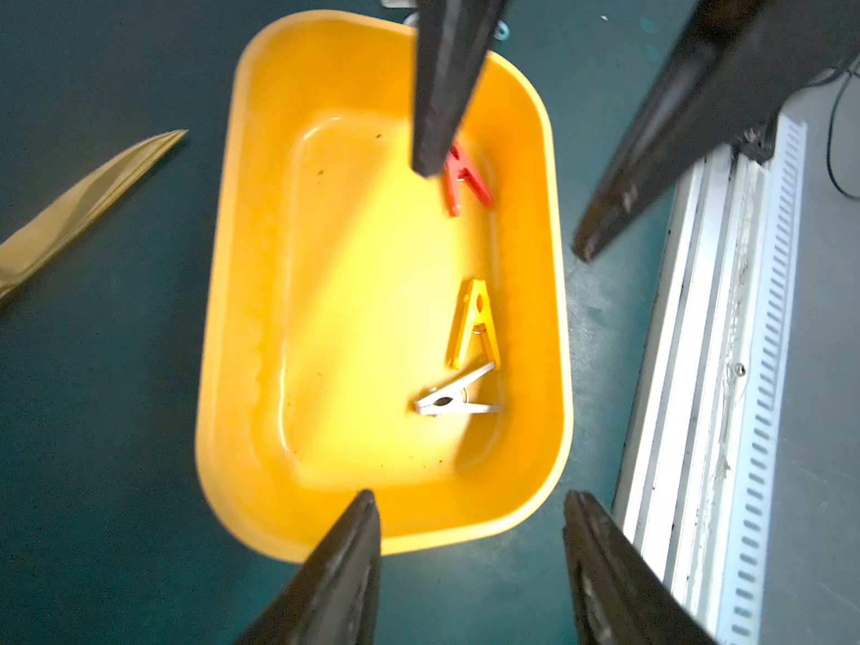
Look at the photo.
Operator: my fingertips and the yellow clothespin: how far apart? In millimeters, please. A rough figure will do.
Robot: The yellow clothespin is located 154 mm from the end effector's fingertips.
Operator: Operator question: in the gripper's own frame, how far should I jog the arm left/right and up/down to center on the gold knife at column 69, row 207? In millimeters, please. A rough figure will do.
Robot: The alignment correction needed for the gold knife at column 69, row 207 in gripper coordinates is 213 mm left and 44 mm up.
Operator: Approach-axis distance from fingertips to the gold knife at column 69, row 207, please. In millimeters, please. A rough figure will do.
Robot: The fingertips would draw level with the gold knife after a forward move of 131 mm.
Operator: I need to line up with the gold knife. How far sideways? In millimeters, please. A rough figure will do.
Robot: The TCP must translate sideways to align with the gold knife, by 213 mm left.
